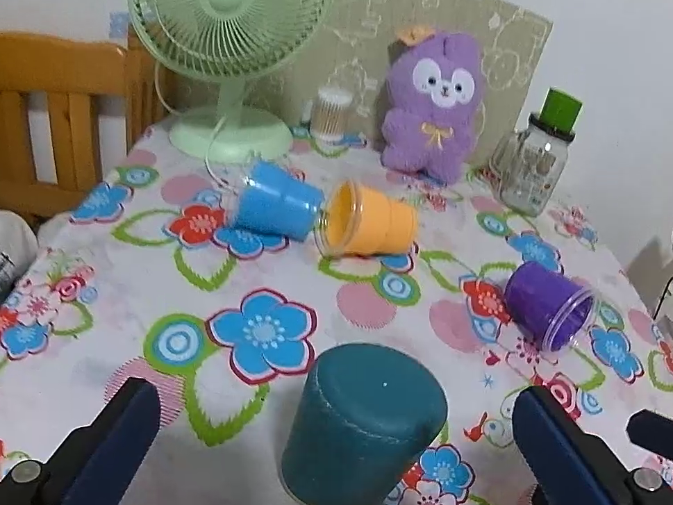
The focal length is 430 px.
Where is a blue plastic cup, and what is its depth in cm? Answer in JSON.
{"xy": [277, 203], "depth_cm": 39.0}
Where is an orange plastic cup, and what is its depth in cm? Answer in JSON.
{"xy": [362, 221], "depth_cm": 37.8}
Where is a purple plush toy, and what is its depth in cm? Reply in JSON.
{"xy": [435, 83], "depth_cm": 54.5}
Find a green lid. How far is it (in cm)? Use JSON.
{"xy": [562, 108], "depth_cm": 49.7}
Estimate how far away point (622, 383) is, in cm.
35.3
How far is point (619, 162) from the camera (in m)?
0.684
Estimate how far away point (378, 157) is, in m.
0.629
